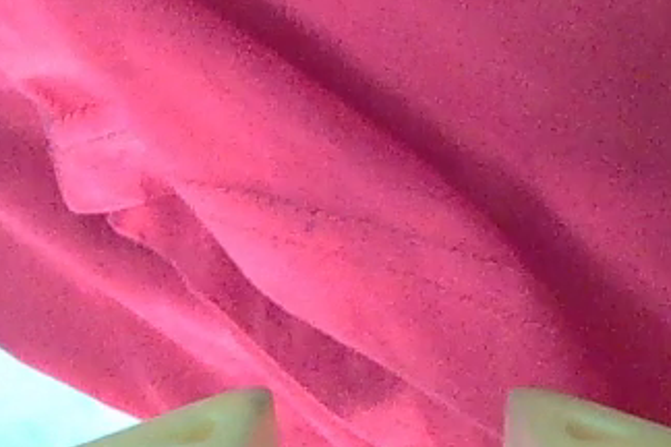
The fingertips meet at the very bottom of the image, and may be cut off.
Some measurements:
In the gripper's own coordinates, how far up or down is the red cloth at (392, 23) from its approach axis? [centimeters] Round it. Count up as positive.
3

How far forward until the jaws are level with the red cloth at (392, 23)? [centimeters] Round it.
6

